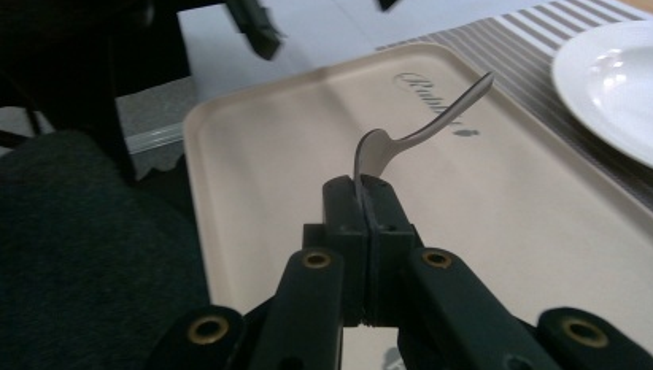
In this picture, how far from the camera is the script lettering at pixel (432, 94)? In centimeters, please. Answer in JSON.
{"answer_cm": 31.7}
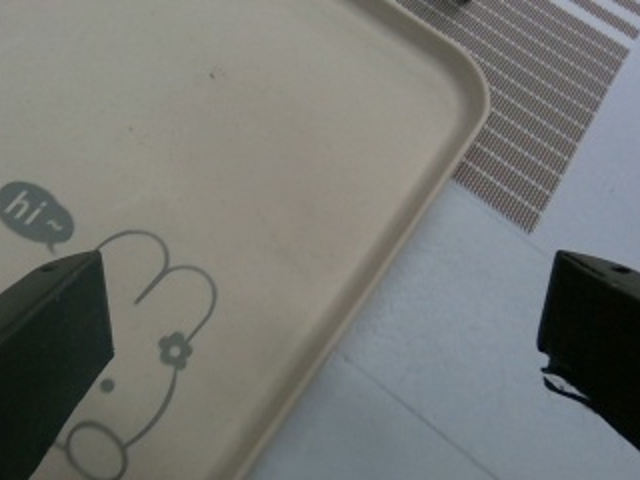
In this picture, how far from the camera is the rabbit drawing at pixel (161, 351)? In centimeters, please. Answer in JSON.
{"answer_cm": 14.4}
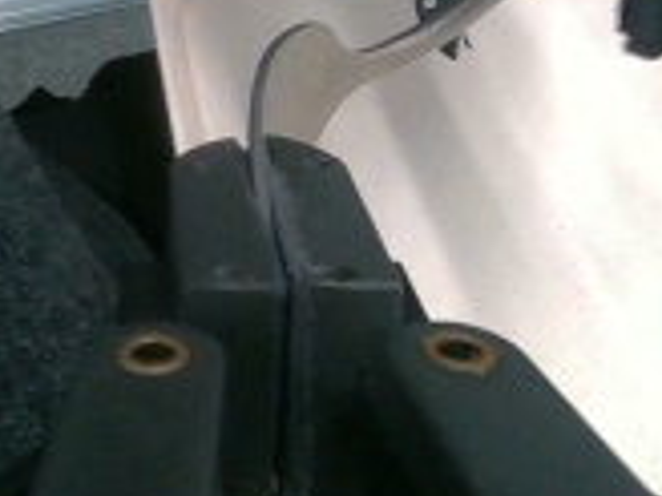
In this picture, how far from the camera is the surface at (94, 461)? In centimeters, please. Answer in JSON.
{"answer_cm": 6.0}
